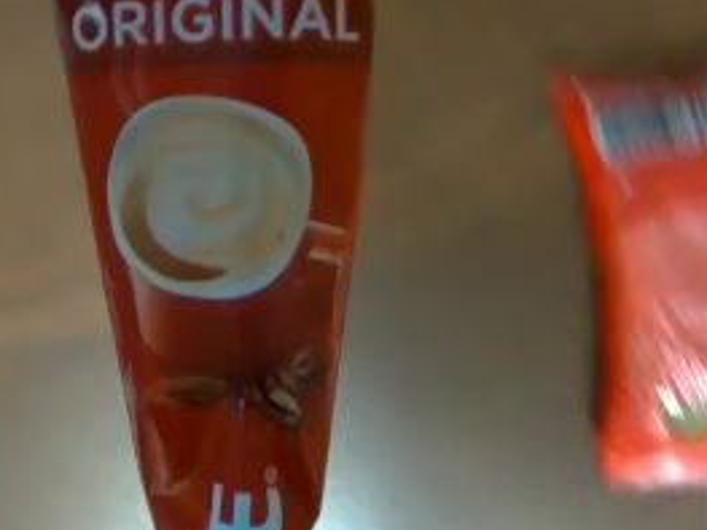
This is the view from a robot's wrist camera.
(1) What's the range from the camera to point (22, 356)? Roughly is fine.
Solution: about 0.38 meters
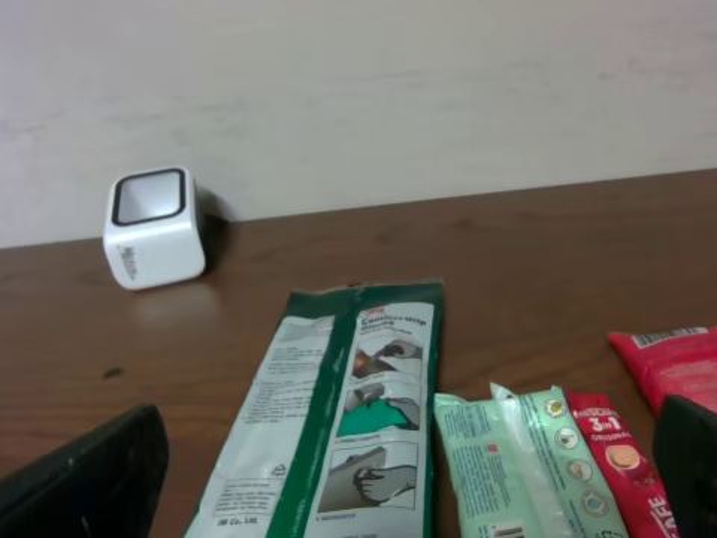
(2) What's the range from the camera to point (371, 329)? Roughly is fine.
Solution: about 0.37 meters
